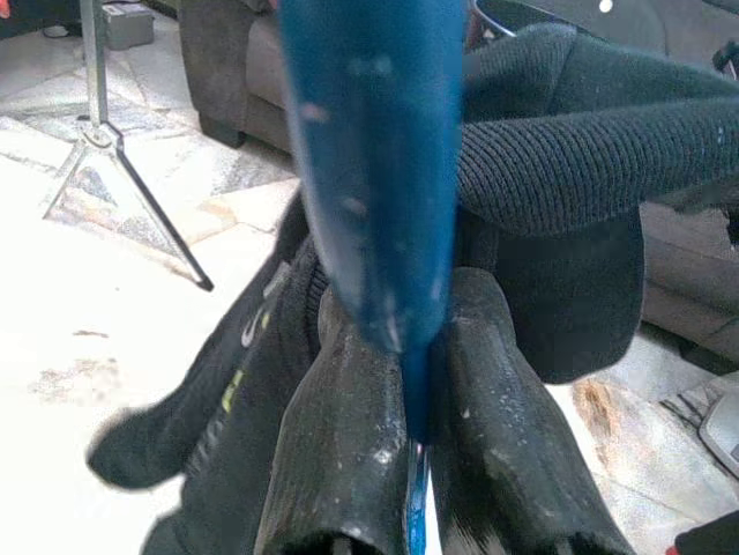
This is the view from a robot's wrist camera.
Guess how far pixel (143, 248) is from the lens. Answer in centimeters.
Around 102.9 centimeters

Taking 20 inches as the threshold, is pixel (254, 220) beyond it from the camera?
Yes

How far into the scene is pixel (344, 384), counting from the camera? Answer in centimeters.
Around 6.2 centimeters

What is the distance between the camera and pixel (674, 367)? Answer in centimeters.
Around 127.4 centimeters

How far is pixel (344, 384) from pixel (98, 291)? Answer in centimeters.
Around 102.2 centimeters

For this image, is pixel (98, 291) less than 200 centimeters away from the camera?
Yes

